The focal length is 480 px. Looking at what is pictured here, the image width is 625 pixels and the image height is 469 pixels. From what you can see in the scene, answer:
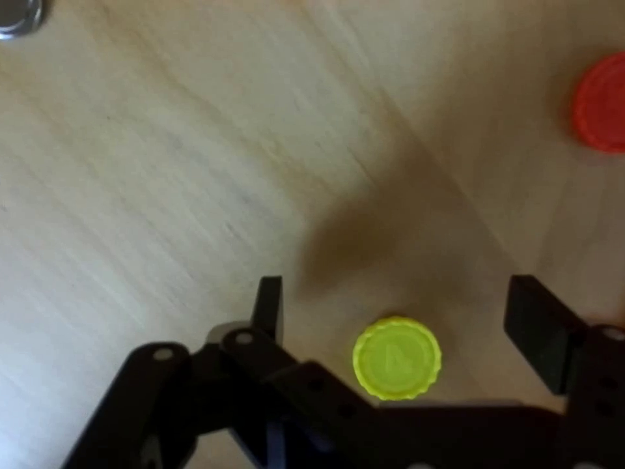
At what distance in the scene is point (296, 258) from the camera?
0.559 ft

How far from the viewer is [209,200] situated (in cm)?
16.5

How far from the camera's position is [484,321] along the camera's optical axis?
0.18 metres

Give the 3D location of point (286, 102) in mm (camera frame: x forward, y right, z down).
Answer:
(159, -9, -44)

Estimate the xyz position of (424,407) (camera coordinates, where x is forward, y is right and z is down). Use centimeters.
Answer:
(9.7, 2.3, 3.5)

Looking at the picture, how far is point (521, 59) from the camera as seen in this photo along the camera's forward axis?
15.8 centimetres

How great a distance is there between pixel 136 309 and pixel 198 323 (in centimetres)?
2.3

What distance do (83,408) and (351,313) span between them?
0.11m

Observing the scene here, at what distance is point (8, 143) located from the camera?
16.0 cm

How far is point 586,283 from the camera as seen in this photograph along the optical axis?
17.5 centimetres

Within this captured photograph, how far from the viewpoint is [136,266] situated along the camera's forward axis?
0.17m

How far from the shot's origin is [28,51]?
15.4cm

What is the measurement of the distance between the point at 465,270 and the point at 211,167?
0.319 ft

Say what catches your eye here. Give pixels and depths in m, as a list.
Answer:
- yellow disc [397, 359]: 0.174 m

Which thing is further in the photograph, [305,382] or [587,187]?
[587,187]

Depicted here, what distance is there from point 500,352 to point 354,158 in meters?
0.09

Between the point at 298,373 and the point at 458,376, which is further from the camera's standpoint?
the point at 458,376

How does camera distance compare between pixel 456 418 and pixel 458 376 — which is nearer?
pixel 456 418
